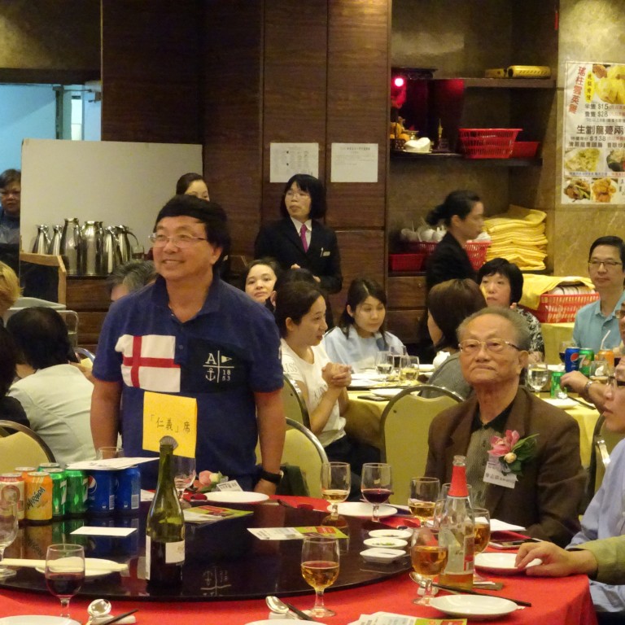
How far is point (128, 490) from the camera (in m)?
5.033
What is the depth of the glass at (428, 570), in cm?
437.2
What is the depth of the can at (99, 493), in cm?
514.6
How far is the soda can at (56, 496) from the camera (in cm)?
501.2
